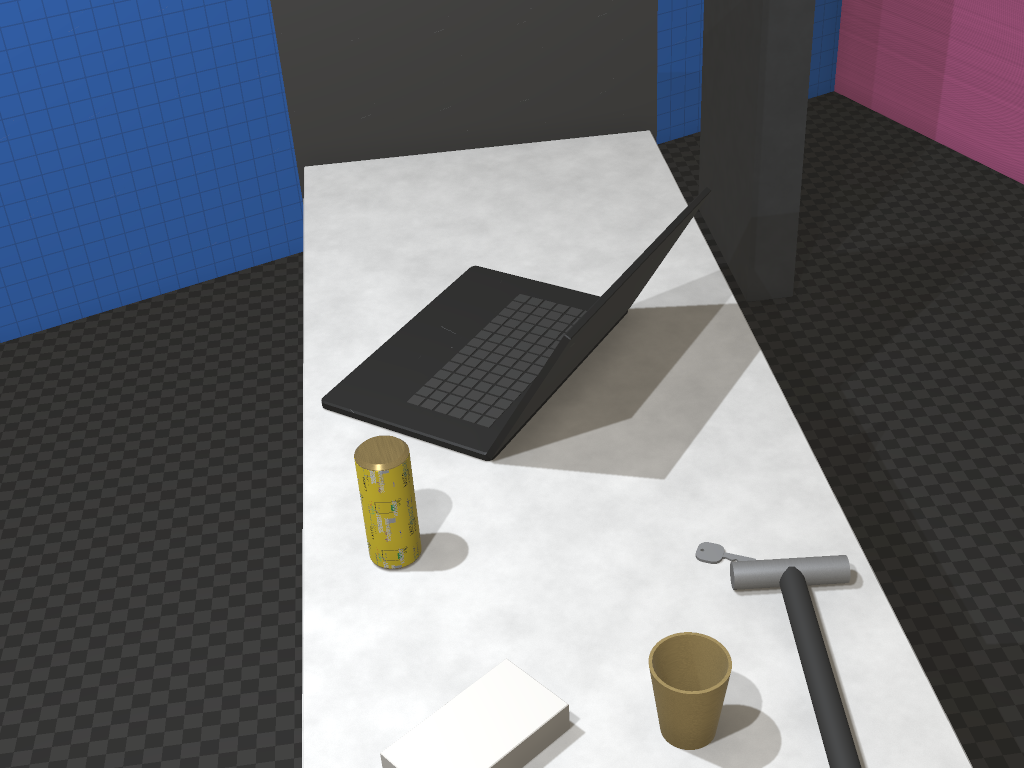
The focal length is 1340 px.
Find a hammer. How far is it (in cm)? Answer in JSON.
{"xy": [808, 638], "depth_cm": 119.7}
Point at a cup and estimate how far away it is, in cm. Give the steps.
Location: (689, 672)
Edge pixels: (670, 743), (697, 633)
Apparent size = √((697 − 670)² + (743 − 633)²) = 113 px
True size ≈ 9.5 cm
Depth = focal length × true size / apparent size = 1340 × 9.5 / 113 = 112.7 cm
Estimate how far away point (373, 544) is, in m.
1.321
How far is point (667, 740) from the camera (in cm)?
114.1
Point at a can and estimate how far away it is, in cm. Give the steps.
Location: (388, 501)
Edge pixels: (362, 505), (414, 498)
Apparent size = √((414 − 362)² + (505 − 498)²) = 52 px
True size ≈ 5.1 cm
Depth = focal length × true size / apparent size = 1340 × 5.1 / 52 = 131.4 cm
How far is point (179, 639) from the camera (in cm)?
255.5
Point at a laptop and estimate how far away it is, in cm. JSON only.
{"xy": [490, 353], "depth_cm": 162.2}
